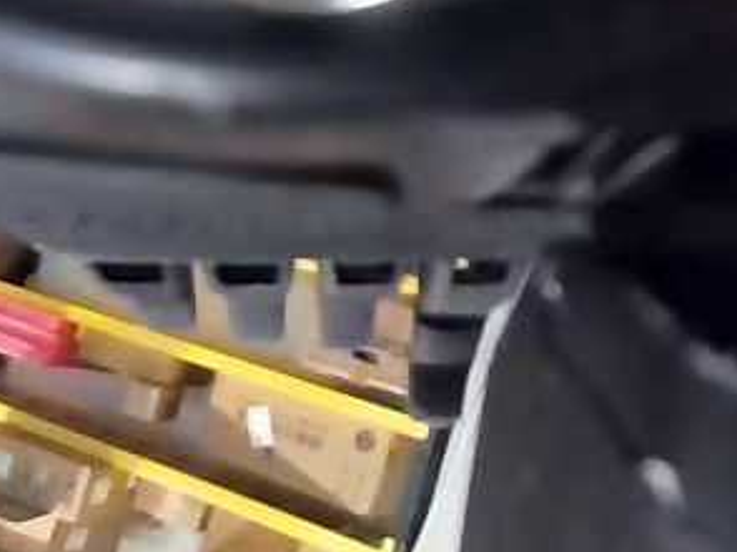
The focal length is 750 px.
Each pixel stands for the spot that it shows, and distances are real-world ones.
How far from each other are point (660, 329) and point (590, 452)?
10 millimetres

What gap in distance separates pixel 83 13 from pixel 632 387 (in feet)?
0.139

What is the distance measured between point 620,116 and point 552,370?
0.060ft

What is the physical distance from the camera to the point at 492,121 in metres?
0.053

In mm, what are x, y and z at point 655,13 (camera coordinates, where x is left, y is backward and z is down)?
(-17, -50, -16)

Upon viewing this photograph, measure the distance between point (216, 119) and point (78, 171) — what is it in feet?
0.042

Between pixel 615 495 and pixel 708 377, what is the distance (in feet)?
0.034

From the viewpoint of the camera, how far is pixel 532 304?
0.061 meters

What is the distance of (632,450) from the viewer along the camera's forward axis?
0.050 m

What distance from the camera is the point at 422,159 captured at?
0.056 m

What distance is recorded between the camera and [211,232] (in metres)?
0.069

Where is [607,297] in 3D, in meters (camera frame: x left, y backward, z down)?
(-0.016, -0.054, 0.002)

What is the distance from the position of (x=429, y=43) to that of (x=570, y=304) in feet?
0.069

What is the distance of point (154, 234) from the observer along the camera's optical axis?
6.9 centimetres

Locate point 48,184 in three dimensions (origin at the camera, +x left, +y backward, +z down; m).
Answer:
(0.025, -0.059, -0.007)

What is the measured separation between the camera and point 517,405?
0.061m

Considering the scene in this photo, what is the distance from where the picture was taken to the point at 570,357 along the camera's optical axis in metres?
0.056

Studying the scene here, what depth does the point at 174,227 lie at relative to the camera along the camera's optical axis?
0.222ft
